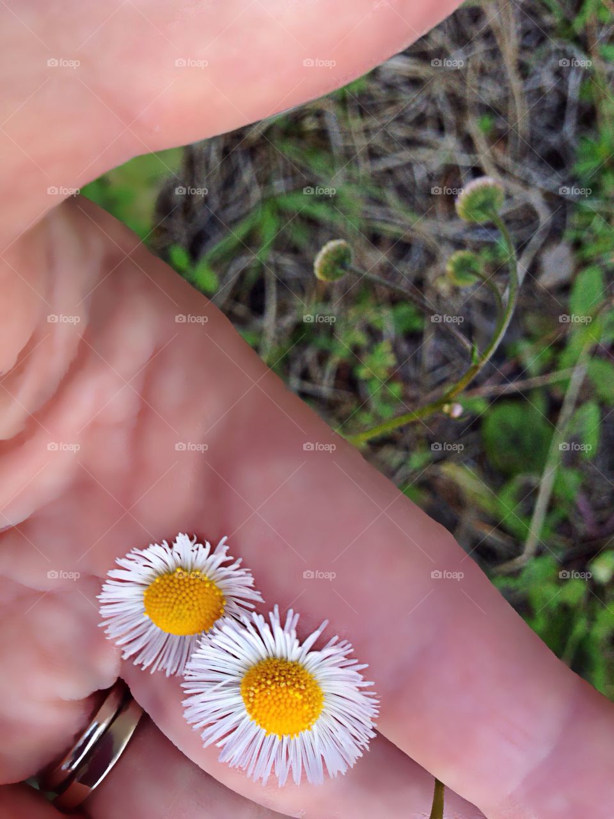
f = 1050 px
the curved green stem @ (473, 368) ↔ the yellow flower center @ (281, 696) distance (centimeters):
5.0
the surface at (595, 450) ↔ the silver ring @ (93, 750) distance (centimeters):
7.4
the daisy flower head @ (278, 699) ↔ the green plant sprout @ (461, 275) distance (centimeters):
5.9
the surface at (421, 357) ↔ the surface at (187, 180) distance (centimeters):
3.9
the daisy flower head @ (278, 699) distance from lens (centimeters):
11.3
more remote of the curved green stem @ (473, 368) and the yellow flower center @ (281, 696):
curved green stem
